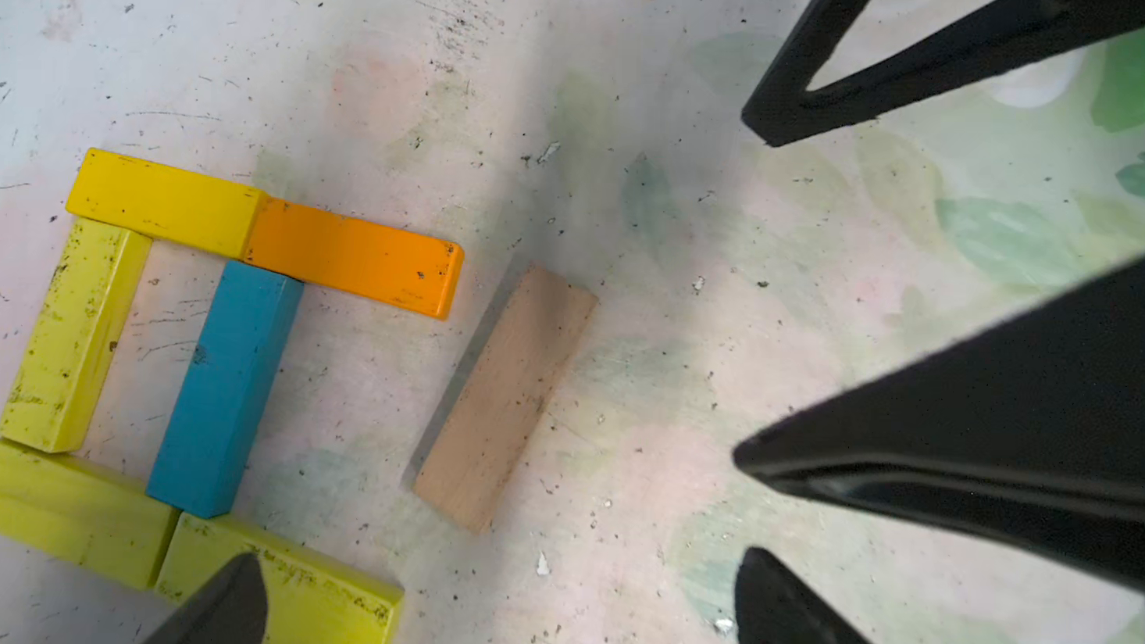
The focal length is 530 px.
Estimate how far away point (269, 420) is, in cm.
21.3
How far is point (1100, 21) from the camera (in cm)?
10.5
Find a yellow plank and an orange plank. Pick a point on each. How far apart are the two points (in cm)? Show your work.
Yellow plank: pixel (60, 505), depth ~ 20.2 cm
Orange plank: pixel (372, 260), depth ~ 20.8 cm
Gap across the image ~ 14.8 cm
Depth gap = 20.8 - 20.2 = 0.6 cm
Distance = sqrt(gap across the image**2 + depth gap**2) = sqrt(14.8**2 + 0.6**2) = 14.8 cm
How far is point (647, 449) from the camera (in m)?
0.193
